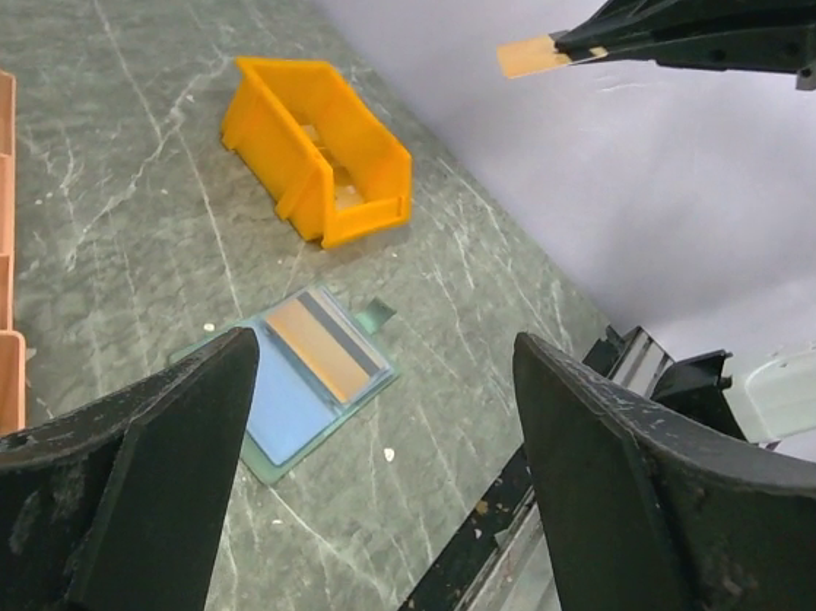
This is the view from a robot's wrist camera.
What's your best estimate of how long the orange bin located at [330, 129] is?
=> about 19.8cm
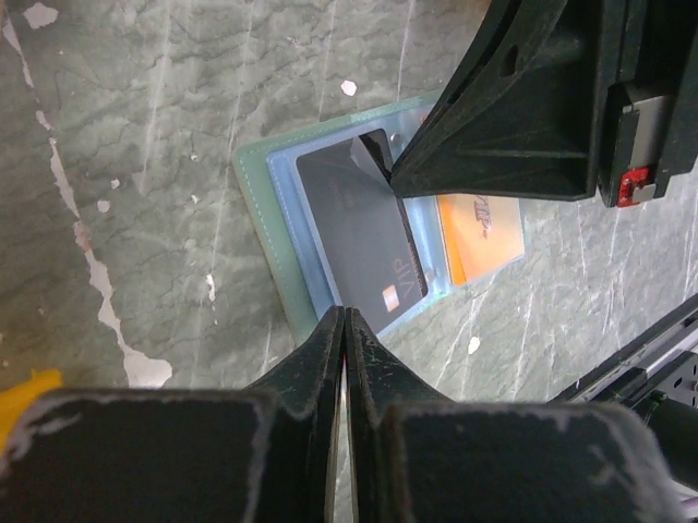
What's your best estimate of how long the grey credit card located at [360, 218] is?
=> about 8.6cm
